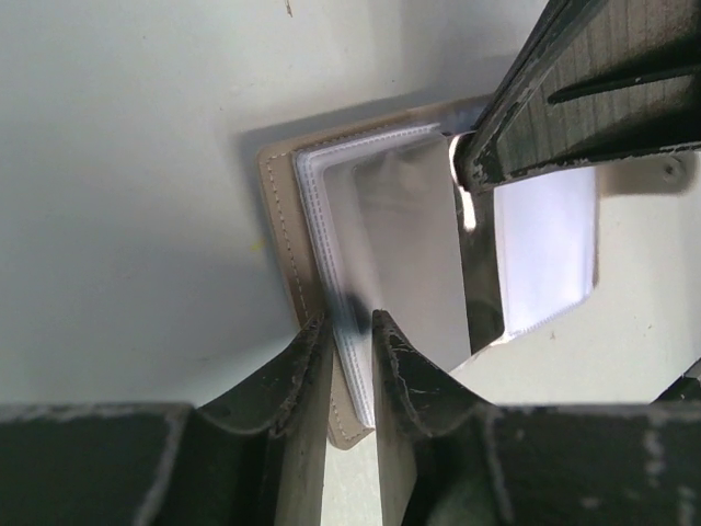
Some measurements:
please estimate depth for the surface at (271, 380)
Approx. 89 millimeters

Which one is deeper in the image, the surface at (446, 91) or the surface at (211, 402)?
The surface at (446, 91)

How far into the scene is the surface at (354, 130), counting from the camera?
Approx. 154 millimeters

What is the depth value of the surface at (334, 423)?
Approx. 156 millimeters

